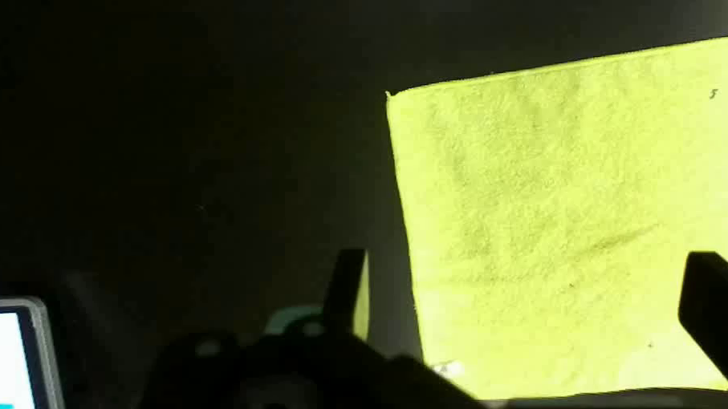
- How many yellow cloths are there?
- There is one yellow cloth.
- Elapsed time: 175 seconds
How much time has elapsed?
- 175 seconds have elapsed.
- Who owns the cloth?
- The photo can't show who owns the cloth.
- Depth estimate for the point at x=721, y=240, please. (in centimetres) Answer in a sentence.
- The point at x=721, y=240 is at a depth of 52.9 cm.
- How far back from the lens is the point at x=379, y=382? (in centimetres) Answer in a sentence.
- The camera is separated from the point at x=379, y=382 by 9.2 cm.
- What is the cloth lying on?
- The cloth is lying on a dark, flat surface.
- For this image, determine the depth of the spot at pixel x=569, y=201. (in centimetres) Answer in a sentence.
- The estimated depth of the spot at pixel x=569, y=201 from the camera is 54.3 cm.
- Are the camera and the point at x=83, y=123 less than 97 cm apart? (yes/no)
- Yes.
